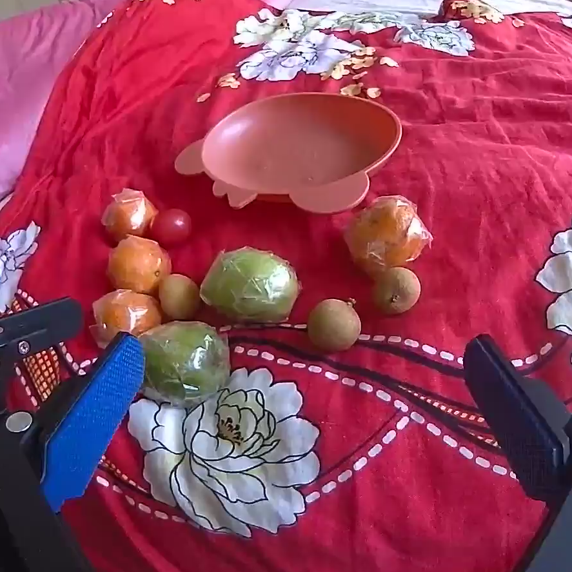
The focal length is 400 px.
Question: if the fingers only open to 0.069 meters, is the green fruit at pixel (249, 286) too wide for them?
1: Yes
2: No
Answer: 2

Question: If the camera stays put, does the small red tomato at pixel (170, 227) need to go right or left to end up horizontally centred?
1: left
2: right
Answer: 2

Question: So if the green fruit at pixel (249, 286) were to go to where the small red tomato at pixel (170, 227) is, what's that move in the camera's left/right, up/down and forward/back?
1: 0.062 meters to the right, 0.030 meters up, 0.061 meters forward
2: 0.062 meters to the left, 0.030 meters down, 0.061 meters forward
3: 0.062 meters to the left, 0.030 meters up, 0.061 meters forward
4: 0.062 meters to the right, 0.030 meters down, 0.061 meters forward
Answer: 3

